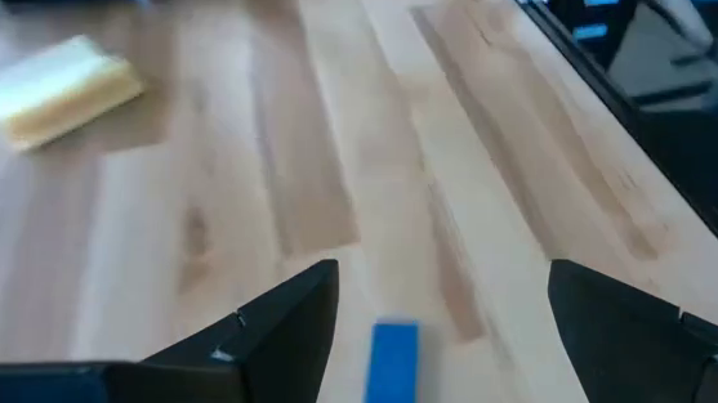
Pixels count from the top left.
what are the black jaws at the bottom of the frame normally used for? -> gripping and picking up objects
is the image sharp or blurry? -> It's fairly blurry, especially the pale block and the tabletop toward the top left.
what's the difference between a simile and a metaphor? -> A simile compares things using words like "like" or "as", while a metaphor says one thing is another.
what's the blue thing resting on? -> The blue thing is resting on a wooden tabletop.
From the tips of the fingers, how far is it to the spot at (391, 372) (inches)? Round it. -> 3 in
